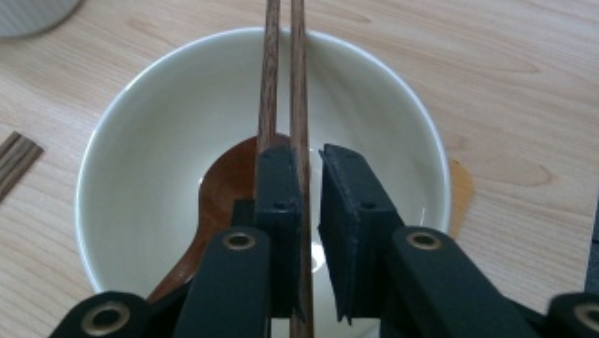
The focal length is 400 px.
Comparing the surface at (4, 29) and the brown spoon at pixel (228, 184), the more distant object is the surface at (4, 29).
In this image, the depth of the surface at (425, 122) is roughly 134 millimeters.
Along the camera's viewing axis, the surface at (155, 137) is 155 millimeters out.
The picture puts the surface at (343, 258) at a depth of 82 millimeters.
